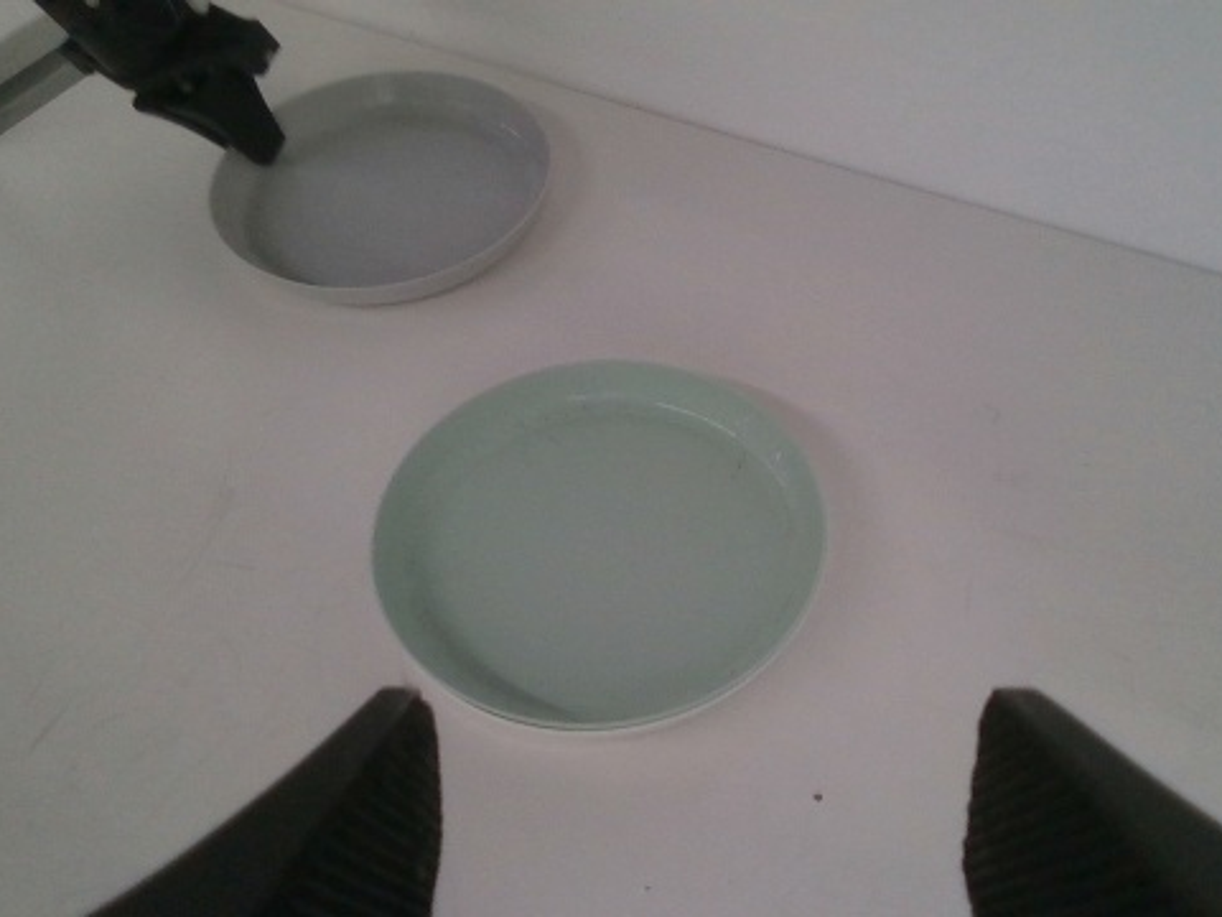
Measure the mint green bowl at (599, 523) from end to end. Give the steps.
Physical size ~ 18.8 cm
Edges: (375, 546), (823, 546)
Size in the image = 823 - 375 = 448 px
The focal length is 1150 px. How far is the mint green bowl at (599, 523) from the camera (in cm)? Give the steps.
Depth = focal length * physical size / size in the image = 1150 * 18.8 / 448 = 48.3 cm
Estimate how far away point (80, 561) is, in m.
0.515
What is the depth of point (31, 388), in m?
0.584
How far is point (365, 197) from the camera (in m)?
0.666
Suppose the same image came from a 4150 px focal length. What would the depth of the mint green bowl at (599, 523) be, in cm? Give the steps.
Depth = focal length * physical size / size in the image = 4150 * 18.8 / 448 = 174.2 cm
